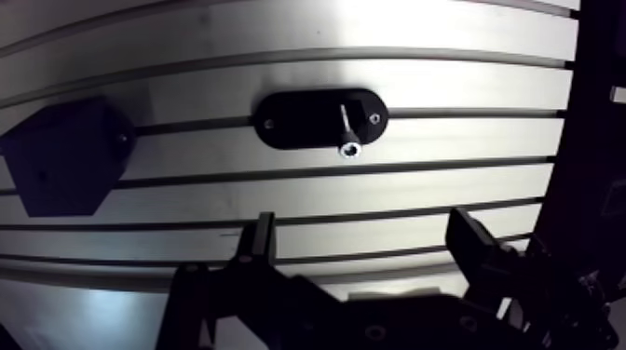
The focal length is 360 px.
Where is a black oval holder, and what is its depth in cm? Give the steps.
Location: (298, 119)
Opposite edges: (253, 122), (387, 116)
Size in pixels = √((387 − 253)² + (122 − 116)²) = 134 px
True size ≈ 10.5 cm
Depth = focal length × true size / size in pixels = 360 × 10.5 / 134 = 28.2 cm
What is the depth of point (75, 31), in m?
0.239
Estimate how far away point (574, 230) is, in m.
1.608
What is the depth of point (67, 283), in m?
0.362
